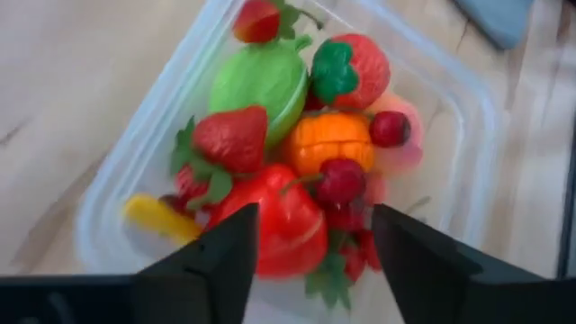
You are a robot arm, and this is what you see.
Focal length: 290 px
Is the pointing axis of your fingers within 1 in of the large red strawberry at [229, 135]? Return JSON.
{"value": false}
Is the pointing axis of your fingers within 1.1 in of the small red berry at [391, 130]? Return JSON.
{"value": false}
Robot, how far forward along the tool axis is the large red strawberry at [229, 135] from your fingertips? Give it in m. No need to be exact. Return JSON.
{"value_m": 0.02}
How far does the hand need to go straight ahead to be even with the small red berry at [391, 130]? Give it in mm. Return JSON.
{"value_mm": 58}
